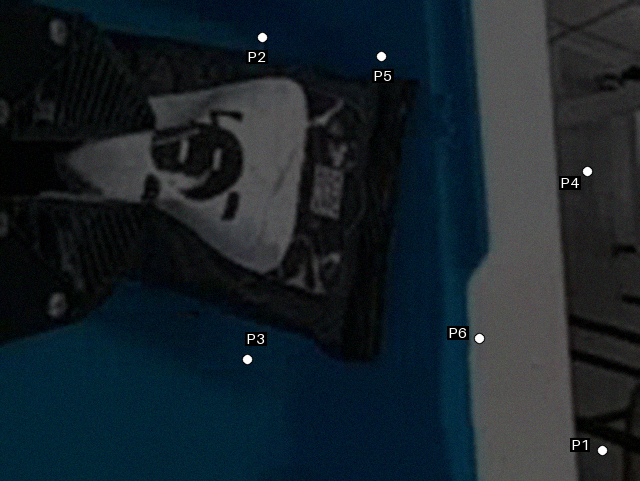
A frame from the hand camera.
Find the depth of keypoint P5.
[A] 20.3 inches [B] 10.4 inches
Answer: B
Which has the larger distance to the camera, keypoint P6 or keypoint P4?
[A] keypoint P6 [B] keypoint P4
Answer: B
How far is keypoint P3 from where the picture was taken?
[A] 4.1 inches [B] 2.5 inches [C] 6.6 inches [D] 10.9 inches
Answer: D
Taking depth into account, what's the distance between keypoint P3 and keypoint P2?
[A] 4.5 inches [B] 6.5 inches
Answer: A
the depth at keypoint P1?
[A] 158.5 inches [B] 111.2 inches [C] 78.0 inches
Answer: C
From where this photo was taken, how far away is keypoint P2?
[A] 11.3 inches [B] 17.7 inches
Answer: A
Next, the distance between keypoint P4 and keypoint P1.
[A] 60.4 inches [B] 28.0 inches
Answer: B
